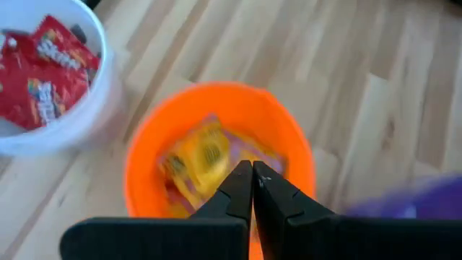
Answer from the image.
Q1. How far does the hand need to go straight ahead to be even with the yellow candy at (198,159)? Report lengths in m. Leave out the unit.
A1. 0.099

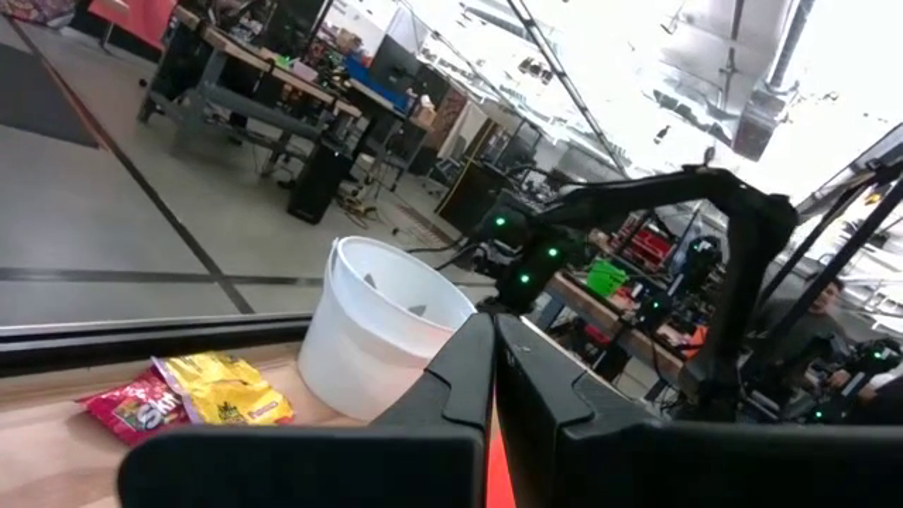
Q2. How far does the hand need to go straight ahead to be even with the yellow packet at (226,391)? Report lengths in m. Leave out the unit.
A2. 0.171

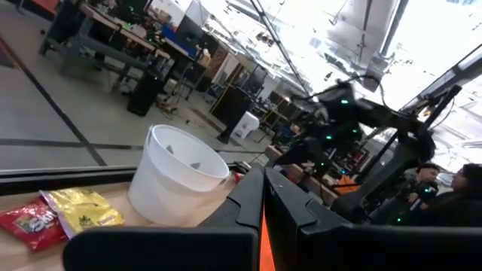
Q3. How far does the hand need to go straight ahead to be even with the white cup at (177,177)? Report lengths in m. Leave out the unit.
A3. 0.211

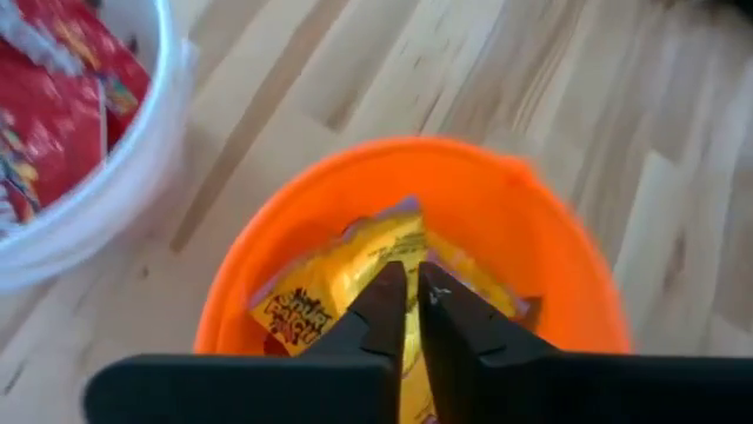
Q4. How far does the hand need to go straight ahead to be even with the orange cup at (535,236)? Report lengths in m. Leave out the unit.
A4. 0.048

